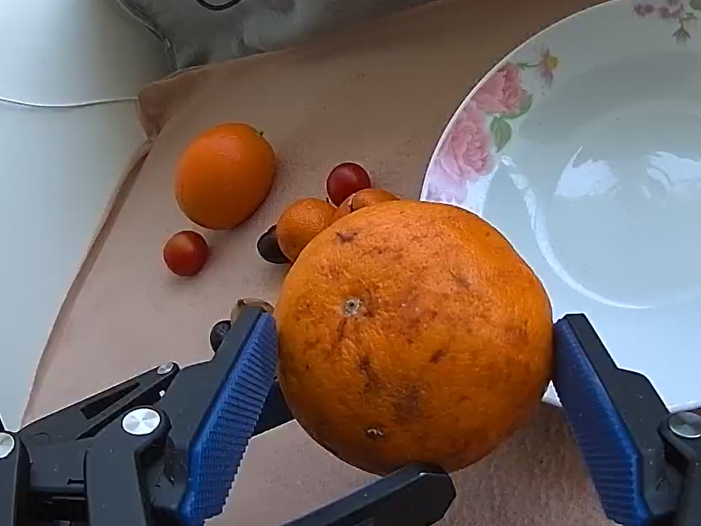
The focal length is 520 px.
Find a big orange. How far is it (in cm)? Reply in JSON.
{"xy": [412, 318], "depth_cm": 10.2}
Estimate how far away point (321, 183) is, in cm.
31.9
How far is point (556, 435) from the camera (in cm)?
16.0
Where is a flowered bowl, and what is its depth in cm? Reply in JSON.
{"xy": [675, 158], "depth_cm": 18.7}
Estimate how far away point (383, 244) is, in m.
0.113
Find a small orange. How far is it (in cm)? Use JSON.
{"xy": [224, 173], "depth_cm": 32.7}
